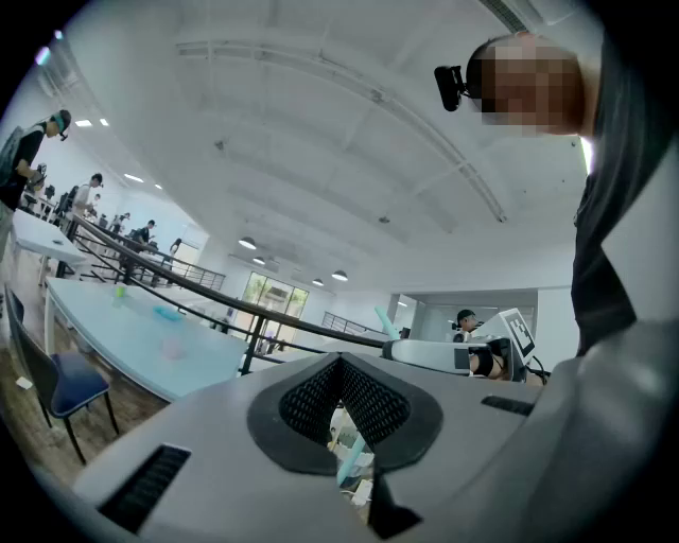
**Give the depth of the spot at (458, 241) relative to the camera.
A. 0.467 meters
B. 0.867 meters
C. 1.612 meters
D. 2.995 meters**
D.

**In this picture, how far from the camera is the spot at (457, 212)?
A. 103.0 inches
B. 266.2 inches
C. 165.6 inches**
A.

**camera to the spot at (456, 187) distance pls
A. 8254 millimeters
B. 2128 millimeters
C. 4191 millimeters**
B.

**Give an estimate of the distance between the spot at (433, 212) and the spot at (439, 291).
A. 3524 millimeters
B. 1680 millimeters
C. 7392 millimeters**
B.

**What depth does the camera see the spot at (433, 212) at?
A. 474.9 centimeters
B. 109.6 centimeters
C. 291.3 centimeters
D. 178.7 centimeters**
C.

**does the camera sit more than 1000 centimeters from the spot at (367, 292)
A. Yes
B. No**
B.

